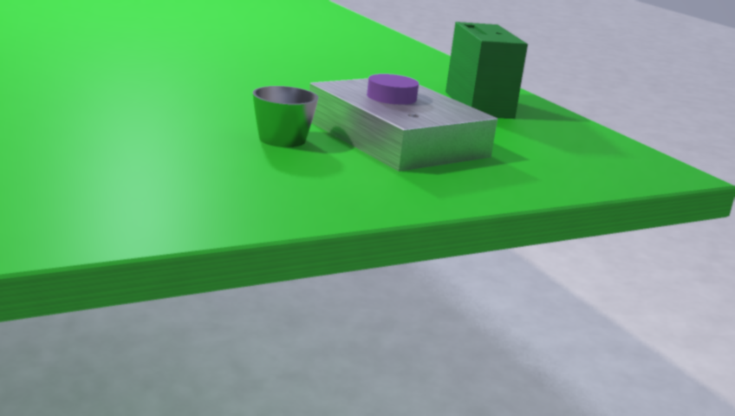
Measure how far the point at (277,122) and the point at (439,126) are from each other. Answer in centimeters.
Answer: about 13.0 cm
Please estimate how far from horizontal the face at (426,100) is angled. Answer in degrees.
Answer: about 0°
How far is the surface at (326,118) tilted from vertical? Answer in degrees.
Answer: about 0°
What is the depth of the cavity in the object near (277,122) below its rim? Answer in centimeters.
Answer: about 3.6 cm
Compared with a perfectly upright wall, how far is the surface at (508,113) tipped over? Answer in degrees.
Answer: about 0°
